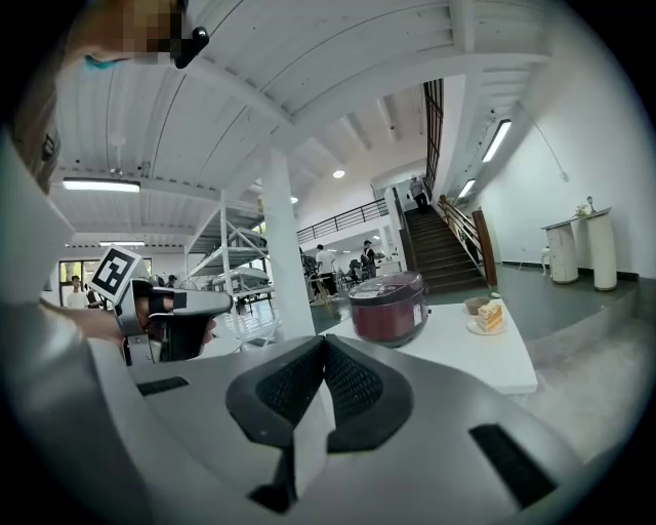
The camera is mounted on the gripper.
i need the depth for pixel (347,149)
I need it in centimeters. 637
Which of the two, pixel (283,121) or pixel (245,183), is further from the camera? pixel (245,183)
The rice cooker is how far from the camera? I need it in centimeters. 45
